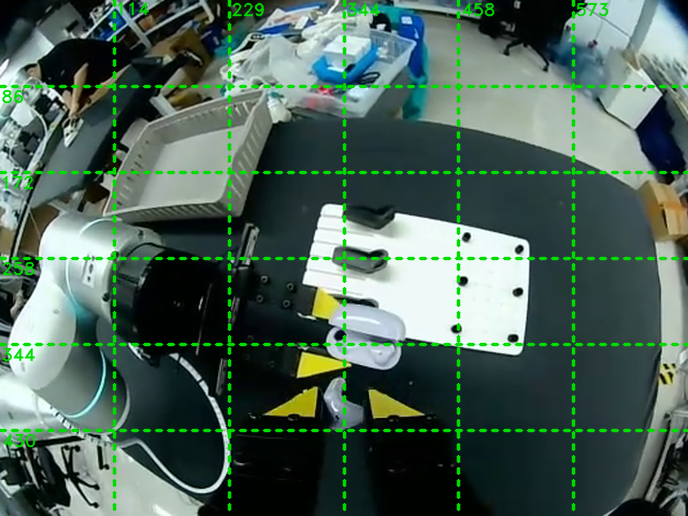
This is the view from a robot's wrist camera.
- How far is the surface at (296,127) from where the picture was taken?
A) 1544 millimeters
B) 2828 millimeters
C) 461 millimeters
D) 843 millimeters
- C
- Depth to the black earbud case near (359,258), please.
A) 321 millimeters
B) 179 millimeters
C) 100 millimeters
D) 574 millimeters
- A
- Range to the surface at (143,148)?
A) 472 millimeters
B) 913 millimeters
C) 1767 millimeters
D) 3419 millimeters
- A
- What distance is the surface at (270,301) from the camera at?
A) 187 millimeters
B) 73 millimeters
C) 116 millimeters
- A
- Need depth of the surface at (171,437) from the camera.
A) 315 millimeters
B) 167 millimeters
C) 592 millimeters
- A
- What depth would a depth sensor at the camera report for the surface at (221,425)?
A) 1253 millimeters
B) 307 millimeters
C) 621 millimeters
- B
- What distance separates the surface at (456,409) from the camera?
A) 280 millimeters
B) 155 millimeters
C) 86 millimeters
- A
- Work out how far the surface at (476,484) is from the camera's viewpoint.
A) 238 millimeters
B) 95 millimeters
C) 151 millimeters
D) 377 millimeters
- A
